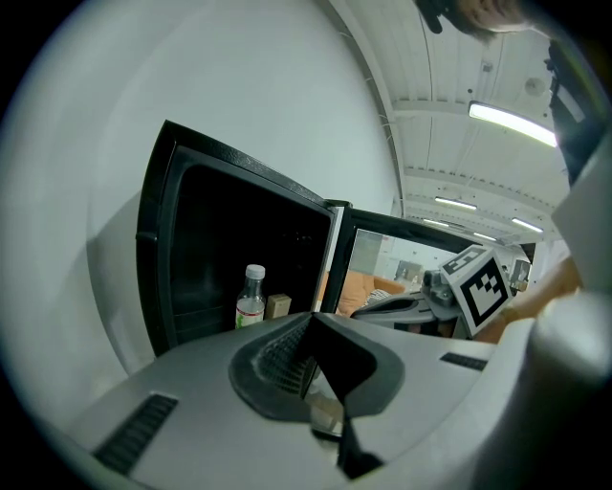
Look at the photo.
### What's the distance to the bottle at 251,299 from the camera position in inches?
11.4 inches

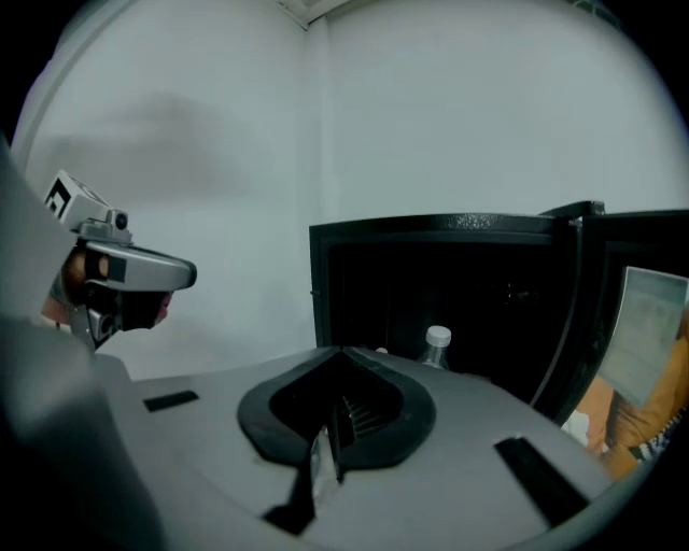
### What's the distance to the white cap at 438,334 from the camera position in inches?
9.3 inches

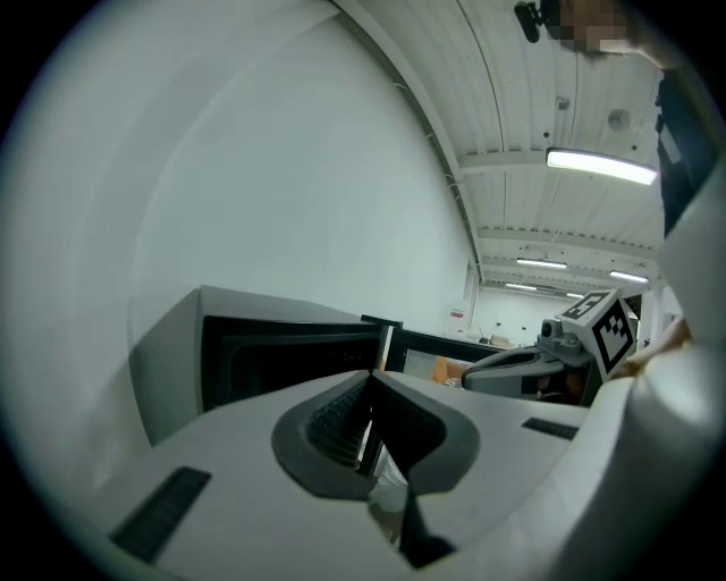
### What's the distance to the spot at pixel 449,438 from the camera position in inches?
1.6 inches

